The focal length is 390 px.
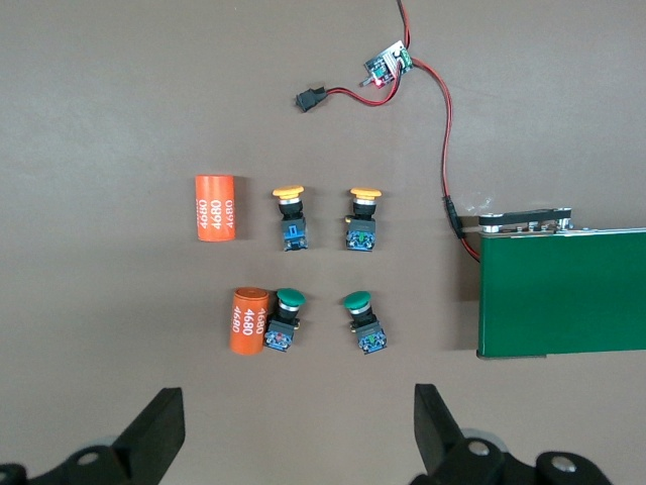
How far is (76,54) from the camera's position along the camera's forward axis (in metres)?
0.48

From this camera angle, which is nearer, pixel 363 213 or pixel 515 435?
pixel 363 213

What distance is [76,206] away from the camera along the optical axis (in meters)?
0.52

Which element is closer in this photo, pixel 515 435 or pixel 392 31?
pixel 392 31

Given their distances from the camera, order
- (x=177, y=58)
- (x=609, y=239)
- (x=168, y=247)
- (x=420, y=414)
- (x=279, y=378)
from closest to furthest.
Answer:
(x=420, y=414) < (x=609, y=239) < (x=177, y=58) < (x=168, y=247) < (x=279, y=378)

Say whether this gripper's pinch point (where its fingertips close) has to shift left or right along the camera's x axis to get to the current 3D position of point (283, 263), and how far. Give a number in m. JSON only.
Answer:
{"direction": "left", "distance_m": 0.048}

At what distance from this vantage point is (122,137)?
1.646 feet

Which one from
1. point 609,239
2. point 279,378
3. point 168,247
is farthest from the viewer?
point 279,378

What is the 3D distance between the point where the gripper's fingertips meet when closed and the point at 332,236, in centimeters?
37.1

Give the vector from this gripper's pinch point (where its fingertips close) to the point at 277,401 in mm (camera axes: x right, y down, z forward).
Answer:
(-61, 163, 405)

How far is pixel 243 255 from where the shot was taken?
1.746ft

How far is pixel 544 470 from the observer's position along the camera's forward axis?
0.10 m

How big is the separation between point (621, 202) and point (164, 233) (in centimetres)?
61.1

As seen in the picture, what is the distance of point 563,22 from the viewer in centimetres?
47.5

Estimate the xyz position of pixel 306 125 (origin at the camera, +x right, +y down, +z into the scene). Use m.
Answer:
(-0.025, -0.155, 0.499)

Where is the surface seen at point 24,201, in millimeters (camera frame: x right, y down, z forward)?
(-401, -60, 516)

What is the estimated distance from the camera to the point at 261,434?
57.8 centimetres

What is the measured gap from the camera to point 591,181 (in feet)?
1.67

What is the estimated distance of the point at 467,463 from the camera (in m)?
0.10

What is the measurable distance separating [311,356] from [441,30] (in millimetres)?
458

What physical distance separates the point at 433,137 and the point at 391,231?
13.2 centimetres

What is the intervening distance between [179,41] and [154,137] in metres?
0.12

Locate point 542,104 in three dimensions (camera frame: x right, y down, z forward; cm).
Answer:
(27.4, -18.0, 49.2)

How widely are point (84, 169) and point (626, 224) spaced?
72.3 centimetres

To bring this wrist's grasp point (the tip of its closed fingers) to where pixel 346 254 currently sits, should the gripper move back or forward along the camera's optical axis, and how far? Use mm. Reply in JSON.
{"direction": "forward", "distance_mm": 367}

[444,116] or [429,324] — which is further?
[429,324]

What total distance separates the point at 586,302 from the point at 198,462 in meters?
0.58
